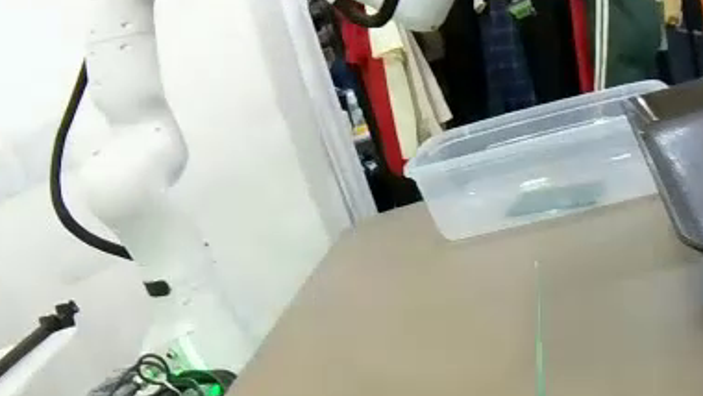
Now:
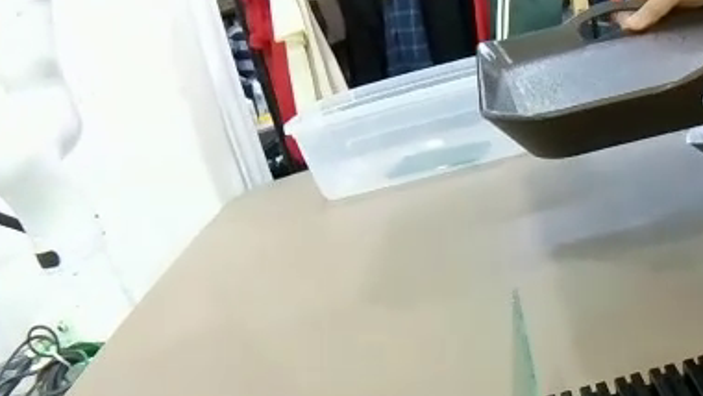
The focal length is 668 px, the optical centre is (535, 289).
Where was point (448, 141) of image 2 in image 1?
[563, 179]
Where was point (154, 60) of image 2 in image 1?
[251, 76]
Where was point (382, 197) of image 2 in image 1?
[501, 240]
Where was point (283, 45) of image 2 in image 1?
[381, 62]
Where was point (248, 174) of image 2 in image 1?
[347, 188]
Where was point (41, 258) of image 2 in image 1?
[150, 286]
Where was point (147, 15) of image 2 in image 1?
[242, 32]
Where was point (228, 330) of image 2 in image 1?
[362, 386]
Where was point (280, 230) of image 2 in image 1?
[400, 272]
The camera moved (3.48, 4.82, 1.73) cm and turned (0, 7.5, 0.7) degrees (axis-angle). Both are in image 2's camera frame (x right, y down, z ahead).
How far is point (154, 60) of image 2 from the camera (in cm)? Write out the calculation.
Same point in image 1: (251, 76)
Lens distortion: too large to triangulate
Depth by eye ≈ 162.7 cm
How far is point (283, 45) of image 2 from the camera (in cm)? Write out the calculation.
Same point in image 1: (381, 62)
Lens distortion: too large to triangulate
Depth by eye ≈ 181.9 cm
